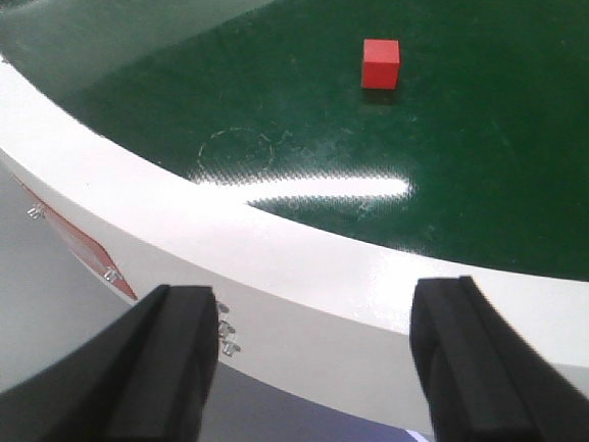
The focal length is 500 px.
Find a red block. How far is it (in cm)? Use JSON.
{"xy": [382, 62], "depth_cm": 50.4}
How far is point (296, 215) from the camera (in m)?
0.425
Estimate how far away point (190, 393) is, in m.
0.089
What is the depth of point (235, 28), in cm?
59.3
